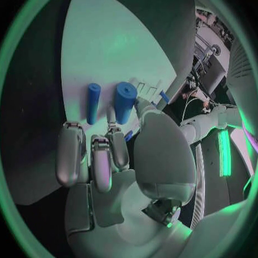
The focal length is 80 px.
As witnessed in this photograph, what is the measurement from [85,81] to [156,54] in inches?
5.18

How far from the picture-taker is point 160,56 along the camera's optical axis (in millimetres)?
120

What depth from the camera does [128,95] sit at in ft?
0.329

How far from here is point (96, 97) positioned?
3.08 inches

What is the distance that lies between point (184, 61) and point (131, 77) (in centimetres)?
30.5

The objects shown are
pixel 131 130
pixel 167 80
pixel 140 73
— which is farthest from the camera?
pixel 131 130

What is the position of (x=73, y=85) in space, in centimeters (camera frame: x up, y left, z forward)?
(3.7, 6.0, 6.1)

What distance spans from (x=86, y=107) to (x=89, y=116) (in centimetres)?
1.2

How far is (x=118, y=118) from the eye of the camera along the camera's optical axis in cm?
13.3

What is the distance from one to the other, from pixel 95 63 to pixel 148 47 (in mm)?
87

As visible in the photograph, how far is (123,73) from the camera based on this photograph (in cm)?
9.9

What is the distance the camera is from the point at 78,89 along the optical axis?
2.71 inches

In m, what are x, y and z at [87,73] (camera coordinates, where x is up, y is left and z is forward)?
(0.048, 0.045, 0.065)

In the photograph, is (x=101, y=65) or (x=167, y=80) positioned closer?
(x=101, y=65)

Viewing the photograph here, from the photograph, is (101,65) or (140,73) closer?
(101,65)

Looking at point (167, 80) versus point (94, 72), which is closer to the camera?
point (94, 72)

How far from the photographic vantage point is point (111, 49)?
0.204ft

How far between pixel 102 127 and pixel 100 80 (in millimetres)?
95

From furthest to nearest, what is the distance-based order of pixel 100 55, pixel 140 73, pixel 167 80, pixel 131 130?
1. pixel 131 130
2. pixel 167 80
3. pixel 140 73
4. pixel 100 55

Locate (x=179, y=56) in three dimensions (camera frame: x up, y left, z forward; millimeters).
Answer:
(191, -168, 167)

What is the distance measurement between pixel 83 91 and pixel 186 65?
0.484 meters

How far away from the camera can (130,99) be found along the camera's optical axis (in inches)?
3.97

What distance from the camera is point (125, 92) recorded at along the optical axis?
0.100m
